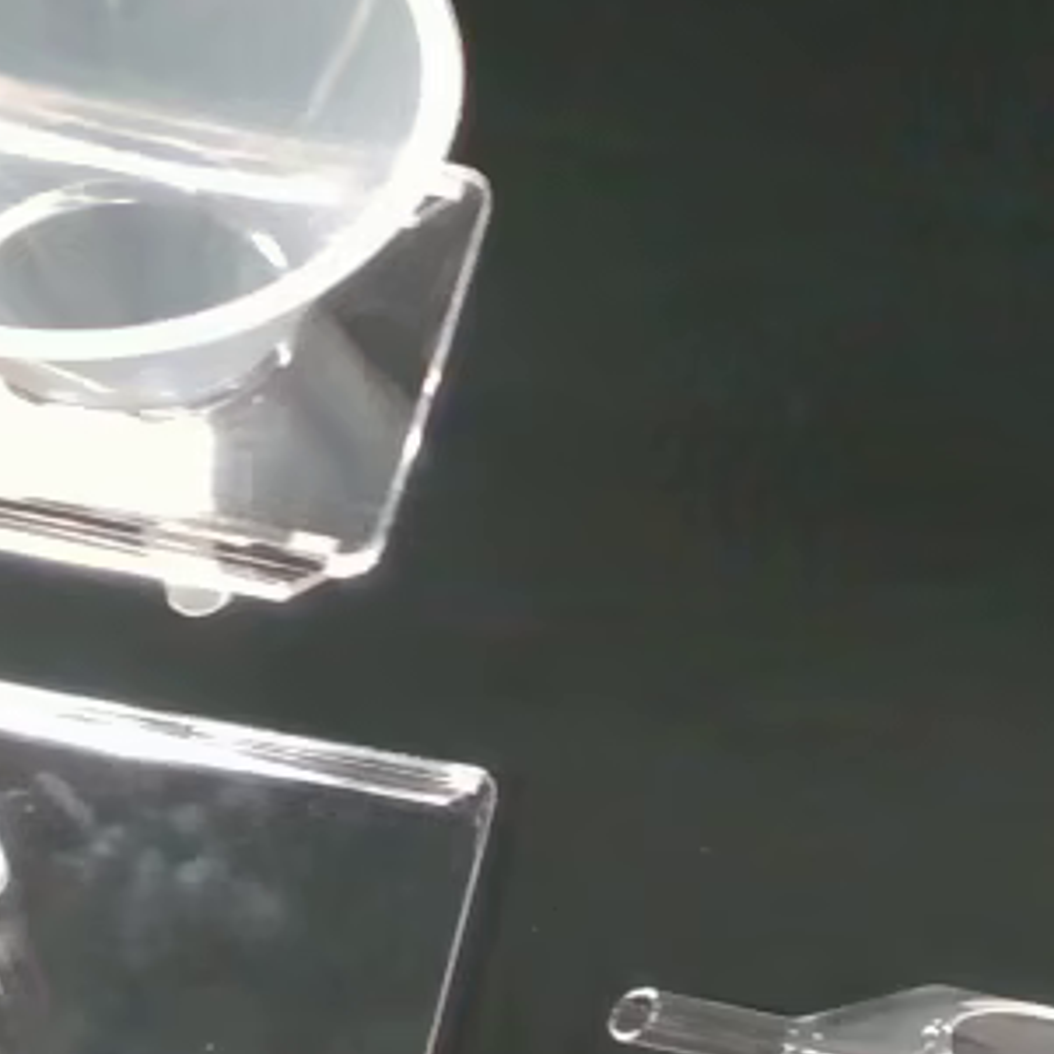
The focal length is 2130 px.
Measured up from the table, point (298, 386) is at 180 millimeters.
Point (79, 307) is 180 millimeters above the table.
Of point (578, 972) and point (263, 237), point (263, 237) is higher.
